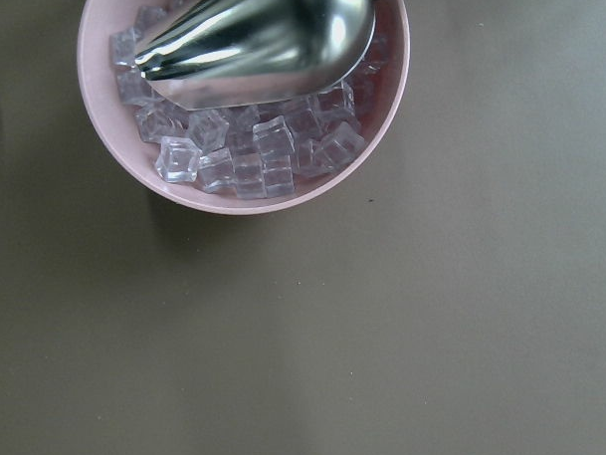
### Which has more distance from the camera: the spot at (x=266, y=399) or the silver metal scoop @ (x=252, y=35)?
the spot at (x=266, y=399)

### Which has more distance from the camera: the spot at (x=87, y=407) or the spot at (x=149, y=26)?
the spot at (x=87, y=407)

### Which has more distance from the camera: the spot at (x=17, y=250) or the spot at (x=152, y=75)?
the spot at (x=17, y=250)

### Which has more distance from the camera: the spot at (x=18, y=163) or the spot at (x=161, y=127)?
the spot at (x=18, y=163)

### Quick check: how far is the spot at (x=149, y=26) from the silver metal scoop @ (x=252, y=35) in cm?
approximately 9.0 centimetres

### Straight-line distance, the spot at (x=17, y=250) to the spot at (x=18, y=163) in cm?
approximately 7.0 centimetres

